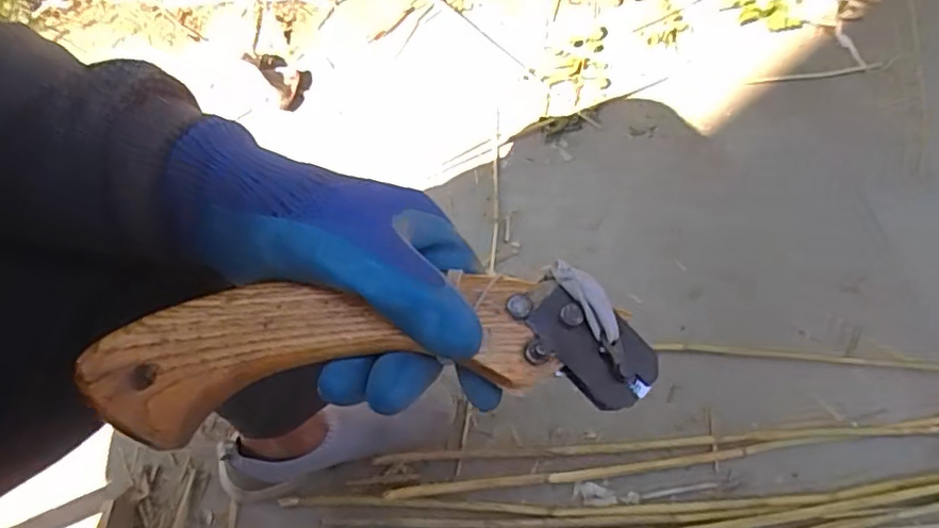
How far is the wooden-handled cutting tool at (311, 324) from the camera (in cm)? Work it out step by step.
Edge pixels: (76, 383), (638, 332)
Actual size across the line of sight: about 22.1 cm
Size in pixels = sqrt((638 - 76)^2 + (383 - 332)^2) = 564 px
Focal length: about 640 px
Distance = focal length * actual size / size in pixels = 640 * 22.1 / 564 = 25.1 cm
